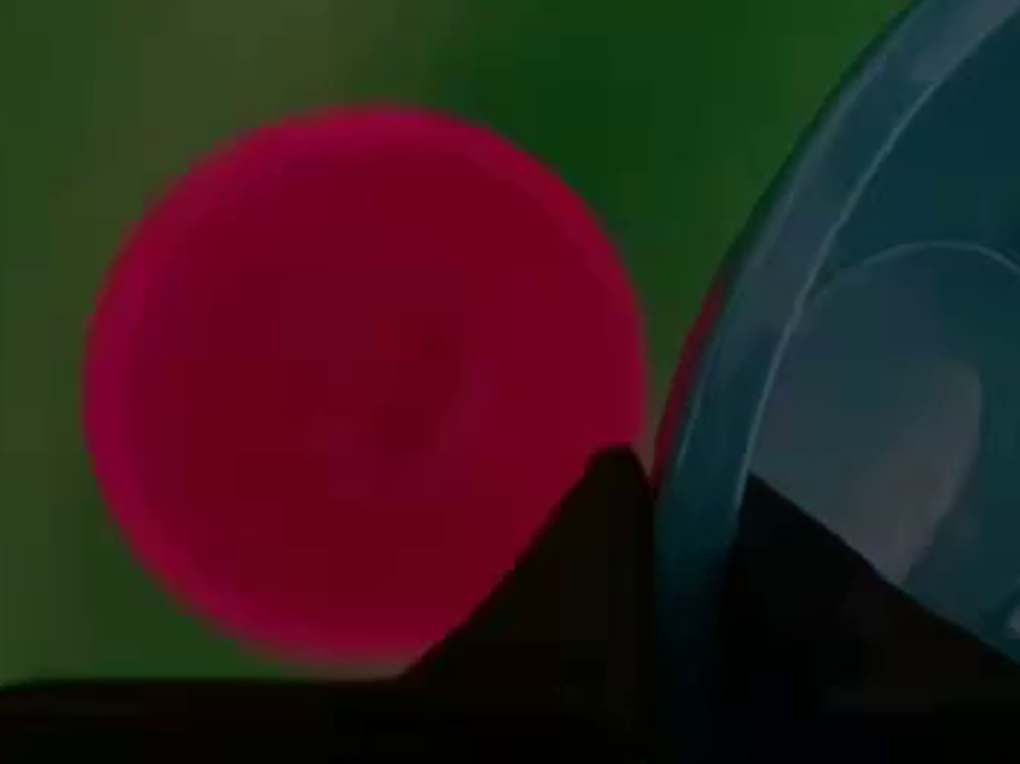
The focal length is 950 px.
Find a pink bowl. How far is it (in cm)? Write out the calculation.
Position in the image: (364, 370)
Edges: (151, 570), (548, 173)
Span in pixels = sqrt((548 - 151)**2 + (570 - 173)**2) = 561 px
Actual span ~ 11.7 cm
Depth = focal length * actual span / span in pixels = 950 * 11.7 / 561 = 19.8 cm
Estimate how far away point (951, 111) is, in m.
0.117
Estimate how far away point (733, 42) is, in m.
0.277
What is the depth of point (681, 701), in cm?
8.1
